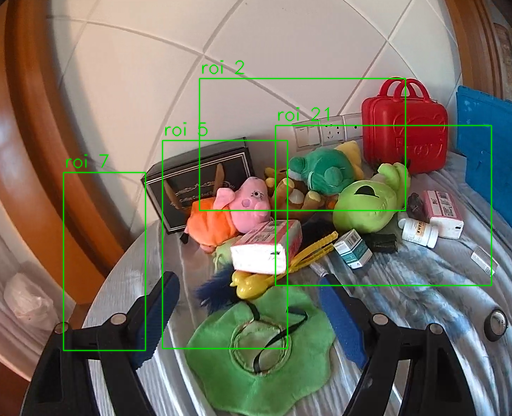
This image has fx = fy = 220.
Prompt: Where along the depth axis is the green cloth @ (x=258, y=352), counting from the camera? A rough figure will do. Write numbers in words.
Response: Two hundred fifty millimetres.

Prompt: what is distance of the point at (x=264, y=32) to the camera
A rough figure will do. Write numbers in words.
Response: Four hundred thirty-three millimetres.

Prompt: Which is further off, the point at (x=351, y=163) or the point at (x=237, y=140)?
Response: The point at (x=237, y=140).

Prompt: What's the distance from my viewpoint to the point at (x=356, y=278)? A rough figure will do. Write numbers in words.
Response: Three hundred twenty-seven millimetres.

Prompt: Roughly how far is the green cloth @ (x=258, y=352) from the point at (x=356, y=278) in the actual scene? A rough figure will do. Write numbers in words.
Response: Two hundred one millimetres.

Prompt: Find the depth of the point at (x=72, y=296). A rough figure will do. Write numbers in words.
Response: Five hundred ninety-five millimetres.

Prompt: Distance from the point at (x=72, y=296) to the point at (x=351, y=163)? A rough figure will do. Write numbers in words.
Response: One thousand eighty-six millimetres.

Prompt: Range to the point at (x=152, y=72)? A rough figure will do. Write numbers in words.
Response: Four hundred forty-three millimetres.

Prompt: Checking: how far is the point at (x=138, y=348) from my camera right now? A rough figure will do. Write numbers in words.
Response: Fifty-eight millimetres.

